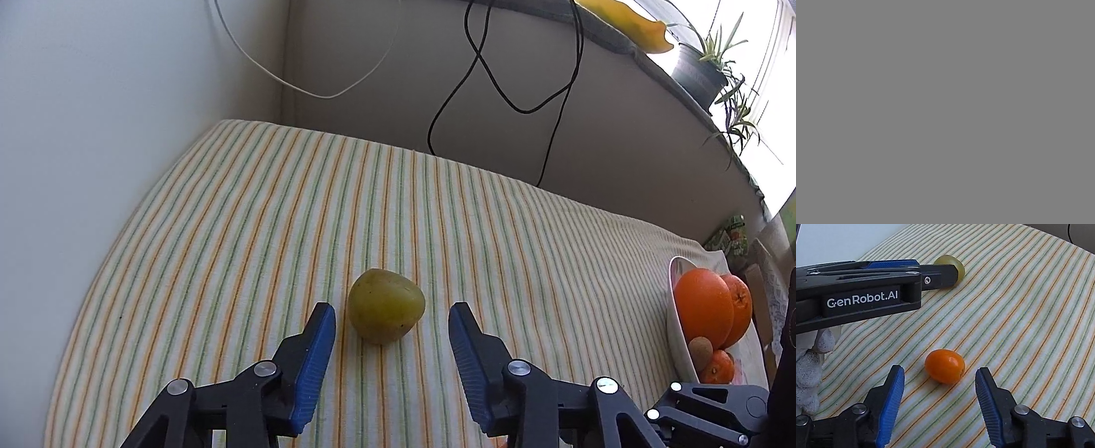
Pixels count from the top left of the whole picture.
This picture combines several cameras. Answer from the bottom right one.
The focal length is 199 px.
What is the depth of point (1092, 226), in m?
0.269
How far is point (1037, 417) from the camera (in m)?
0.066
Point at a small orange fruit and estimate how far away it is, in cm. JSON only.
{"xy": [945, 365], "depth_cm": 12.9}
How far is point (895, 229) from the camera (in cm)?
30.2
